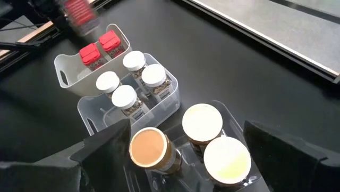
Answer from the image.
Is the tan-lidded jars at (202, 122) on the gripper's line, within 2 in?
no

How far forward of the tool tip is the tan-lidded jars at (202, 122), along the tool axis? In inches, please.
5 in

